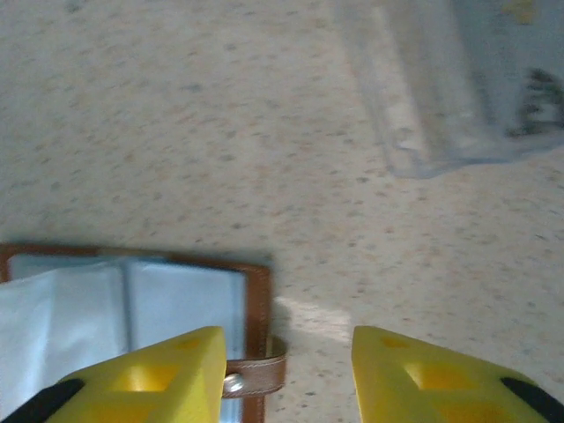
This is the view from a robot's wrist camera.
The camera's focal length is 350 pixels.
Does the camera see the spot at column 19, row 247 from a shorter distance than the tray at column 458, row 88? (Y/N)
N
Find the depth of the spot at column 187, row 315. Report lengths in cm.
18.6 centimetres
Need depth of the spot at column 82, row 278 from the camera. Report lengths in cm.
19.0 centimetres
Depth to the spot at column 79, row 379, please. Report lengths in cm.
6.4 centimetres
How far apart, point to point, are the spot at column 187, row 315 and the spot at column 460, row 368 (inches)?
5.9 inches
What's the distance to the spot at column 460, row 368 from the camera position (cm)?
6.7 centimetres
